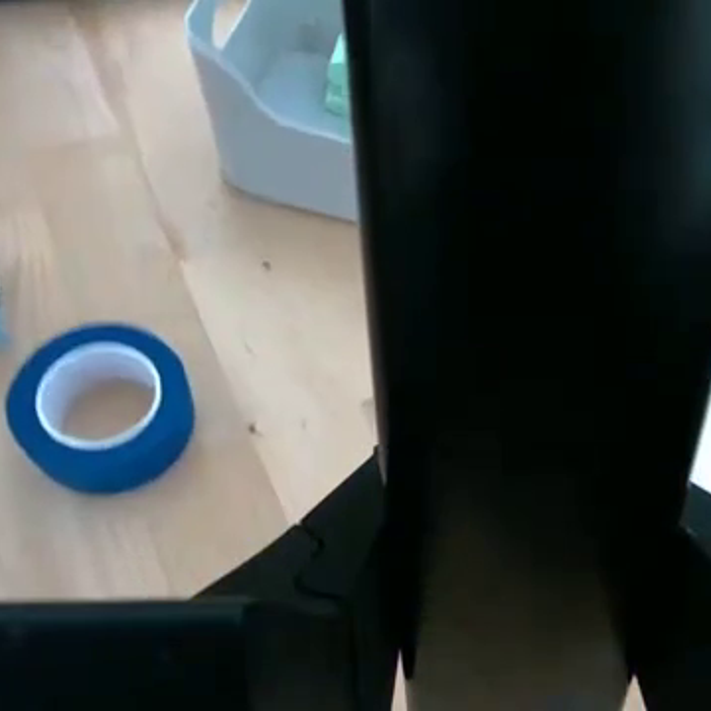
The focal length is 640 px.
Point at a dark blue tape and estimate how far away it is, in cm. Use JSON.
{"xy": [113, 471], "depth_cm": 22.5}
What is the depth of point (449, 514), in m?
0.069
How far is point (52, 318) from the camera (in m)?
0.270
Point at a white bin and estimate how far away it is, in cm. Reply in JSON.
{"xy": [285, 149], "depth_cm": 28.1}
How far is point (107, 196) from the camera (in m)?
0.309
